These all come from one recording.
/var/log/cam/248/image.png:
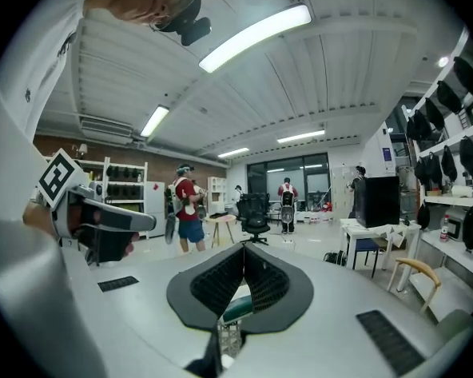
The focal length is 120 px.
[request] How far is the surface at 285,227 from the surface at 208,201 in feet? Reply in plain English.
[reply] Around 10.4 feet.
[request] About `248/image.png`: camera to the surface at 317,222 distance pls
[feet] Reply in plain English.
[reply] That's 10.9 feet.
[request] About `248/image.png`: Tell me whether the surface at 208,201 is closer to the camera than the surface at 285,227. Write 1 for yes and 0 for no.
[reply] 0
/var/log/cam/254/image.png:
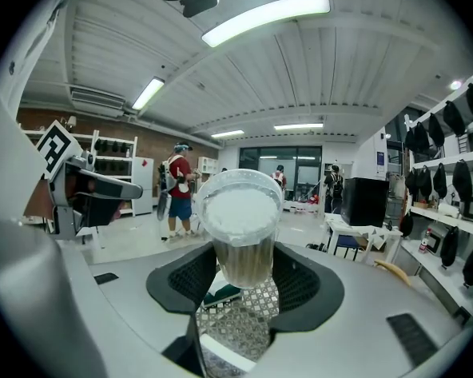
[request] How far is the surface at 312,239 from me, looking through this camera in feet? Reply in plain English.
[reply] 6.6 feet or so.
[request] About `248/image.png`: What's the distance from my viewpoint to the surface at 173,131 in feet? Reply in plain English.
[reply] 9.7 feet.
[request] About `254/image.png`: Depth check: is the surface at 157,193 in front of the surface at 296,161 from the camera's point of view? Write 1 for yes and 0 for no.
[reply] 1
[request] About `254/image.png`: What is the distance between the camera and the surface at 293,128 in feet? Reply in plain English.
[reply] Close to 11.2 feet.
